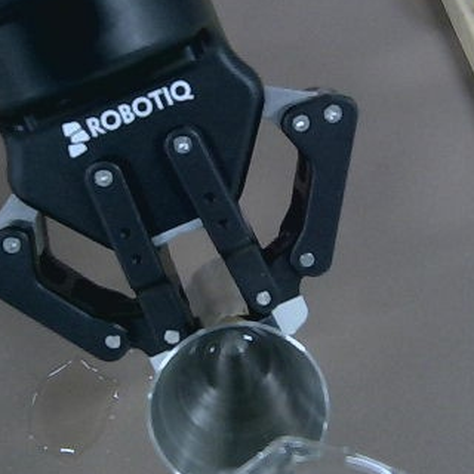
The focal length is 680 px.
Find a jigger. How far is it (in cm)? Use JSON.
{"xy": [239, 402], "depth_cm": 20.8}
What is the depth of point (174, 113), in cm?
18.1
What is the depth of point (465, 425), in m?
0.330
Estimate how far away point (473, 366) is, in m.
0.339
